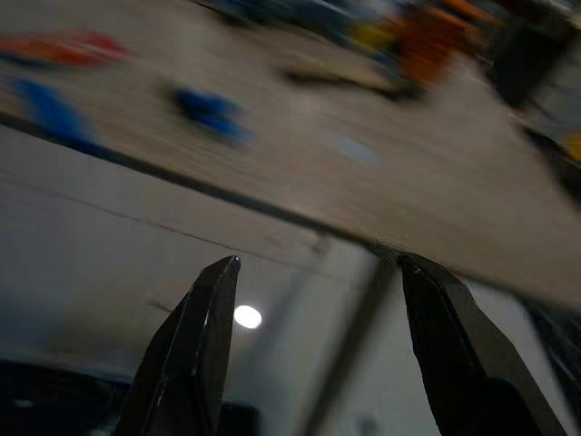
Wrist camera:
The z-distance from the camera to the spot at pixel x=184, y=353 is 70 millimetres.
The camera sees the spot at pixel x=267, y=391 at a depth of 896 millimetres.
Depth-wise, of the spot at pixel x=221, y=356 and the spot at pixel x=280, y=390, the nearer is the spot at pixel x=221, y=356.
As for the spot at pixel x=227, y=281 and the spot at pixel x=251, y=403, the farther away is the spot at pixel x=251, y=403.
